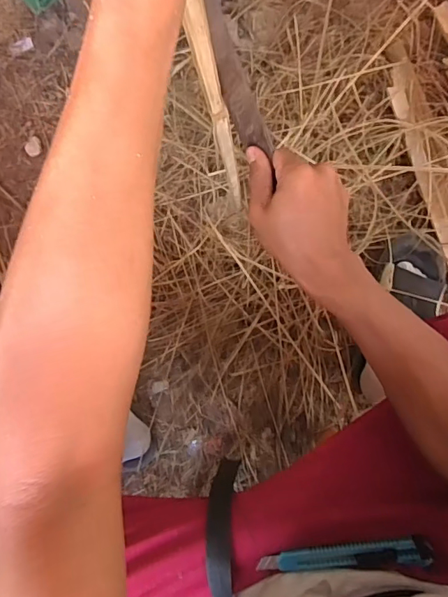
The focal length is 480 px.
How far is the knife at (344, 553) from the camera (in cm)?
45.1
